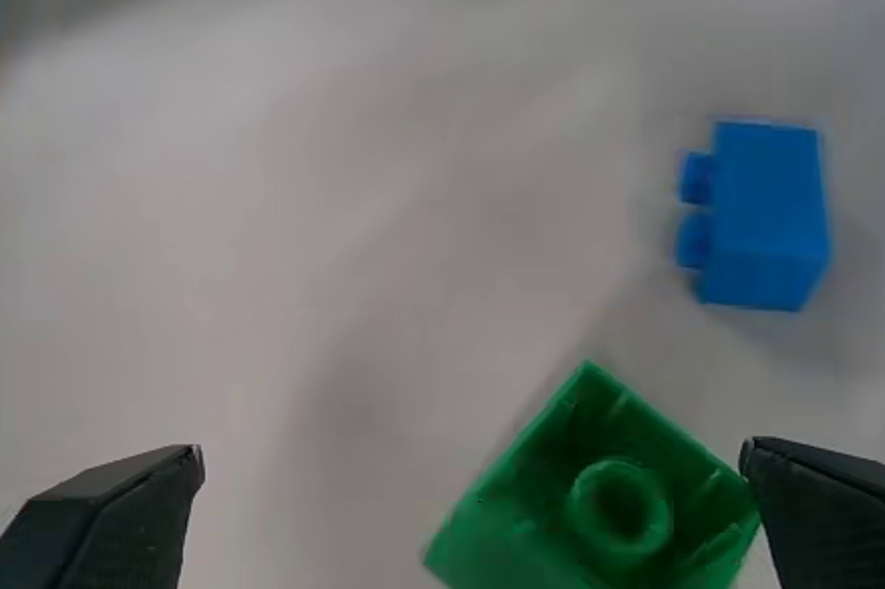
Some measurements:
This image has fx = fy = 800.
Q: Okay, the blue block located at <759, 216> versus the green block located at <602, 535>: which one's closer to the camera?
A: the green block
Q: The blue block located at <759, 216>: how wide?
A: 2.4 cm
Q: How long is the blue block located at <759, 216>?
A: 3.4 cm
